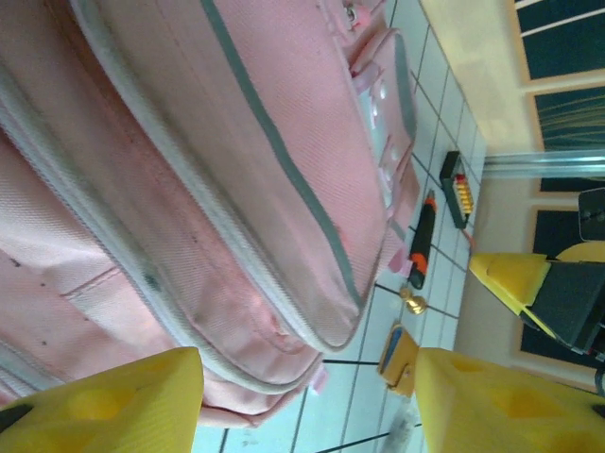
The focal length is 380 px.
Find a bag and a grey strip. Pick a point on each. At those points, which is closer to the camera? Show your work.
Bag: at (139, 254), depth: about 11.4 cm
Grey strip: at (406, 103), depth: about 36.5 cm
Depths: 11.4 < 36.5
Answer: bag
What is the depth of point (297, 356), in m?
0.18
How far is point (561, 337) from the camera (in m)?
0.25
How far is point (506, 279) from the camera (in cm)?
27.2
